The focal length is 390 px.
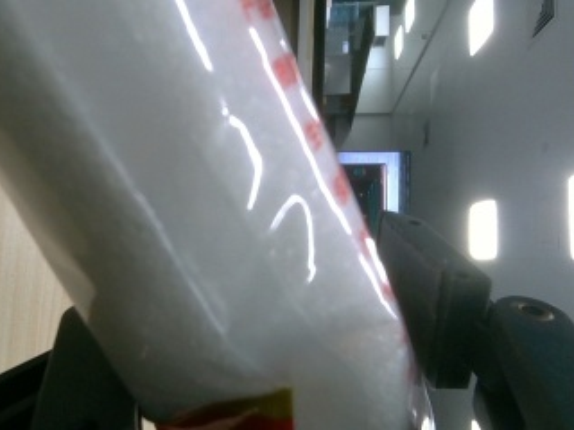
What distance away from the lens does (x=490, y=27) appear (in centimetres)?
297.2

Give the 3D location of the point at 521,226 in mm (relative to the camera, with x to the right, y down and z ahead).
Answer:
(1612, 81, 2839)

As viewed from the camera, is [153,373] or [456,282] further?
[456,282]

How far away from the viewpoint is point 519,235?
285.2cm

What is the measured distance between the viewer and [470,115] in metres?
3.181

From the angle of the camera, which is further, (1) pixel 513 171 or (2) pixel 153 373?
(1) pixel 513 171

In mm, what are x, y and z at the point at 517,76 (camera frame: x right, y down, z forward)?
(1568, -951, 2797)

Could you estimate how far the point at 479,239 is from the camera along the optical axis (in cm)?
317.0

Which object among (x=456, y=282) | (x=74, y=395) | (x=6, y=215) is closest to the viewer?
(x=74, y=395)

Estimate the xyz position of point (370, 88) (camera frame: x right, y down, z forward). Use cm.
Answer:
(77.9, -119.4, 375.5)

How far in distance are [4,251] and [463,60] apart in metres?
3.631

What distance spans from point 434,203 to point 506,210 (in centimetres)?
73.7

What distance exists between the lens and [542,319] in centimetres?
7.1

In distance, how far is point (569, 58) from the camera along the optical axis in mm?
2476

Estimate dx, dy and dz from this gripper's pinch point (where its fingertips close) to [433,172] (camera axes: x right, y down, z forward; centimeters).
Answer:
(130.8, -38.6, 352.2)

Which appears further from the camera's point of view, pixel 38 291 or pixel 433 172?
pixel 433 172

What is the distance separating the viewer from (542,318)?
7.1 cm

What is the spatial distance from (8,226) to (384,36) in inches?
153.90

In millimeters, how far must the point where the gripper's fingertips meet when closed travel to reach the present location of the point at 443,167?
3672

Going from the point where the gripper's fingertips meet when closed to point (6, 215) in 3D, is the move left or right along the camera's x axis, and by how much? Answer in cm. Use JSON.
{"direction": "left", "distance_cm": 15.6}

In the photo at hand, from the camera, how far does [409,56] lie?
368.8cm

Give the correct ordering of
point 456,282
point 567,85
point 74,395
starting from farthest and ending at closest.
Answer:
point 567,85
point 456,282
point 74,395

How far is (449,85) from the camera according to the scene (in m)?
3.377

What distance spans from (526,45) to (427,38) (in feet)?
3.333

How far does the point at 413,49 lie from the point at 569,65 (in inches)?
56.00

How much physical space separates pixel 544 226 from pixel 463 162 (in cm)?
82.1

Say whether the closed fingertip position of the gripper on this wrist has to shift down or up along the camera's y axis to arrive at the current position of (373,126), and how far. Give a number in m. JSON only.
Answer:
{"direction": "up", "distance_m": 0.855}
